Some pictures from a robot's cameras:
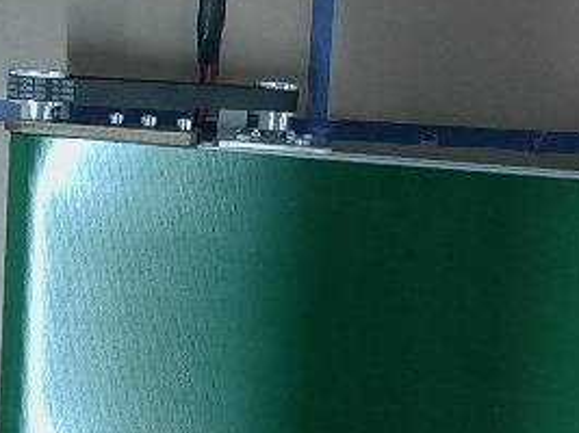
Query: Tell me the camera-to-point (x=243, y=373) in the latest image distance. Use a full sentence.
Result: Along the camera's viewing axis, point (x=243, y=373) in the latest image is 16.8 inches out.
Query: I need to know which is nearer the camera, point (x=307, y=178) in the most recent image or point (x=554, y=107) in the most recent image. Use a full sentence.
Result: Between point (x=307, y=178) in the most recent image and point (x=554, y=107) in the most recent image, the one more in the foreground is point (x=307, y=178) in the most recent image.
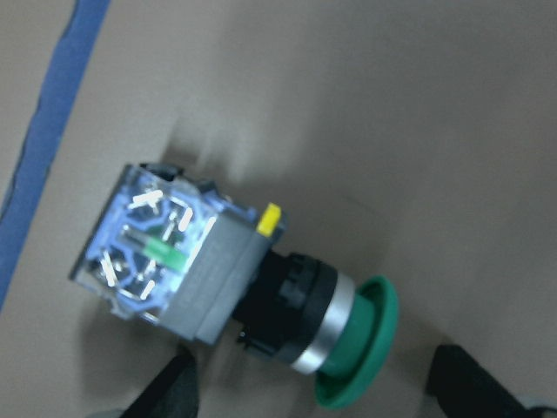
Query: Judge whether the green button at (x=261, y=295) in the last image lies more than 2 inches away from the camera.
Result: Yes
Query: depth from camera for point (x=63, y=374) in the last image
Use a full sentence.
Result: Relative to the camera, point (x=63, y=374) in the last image sits at a depth of 5.2 inches.
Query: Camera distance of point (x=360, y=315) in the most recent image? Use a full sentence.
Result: In camera coordinates, point (x=360, y=315) in the most recent image has a depth of 4.1 inches.
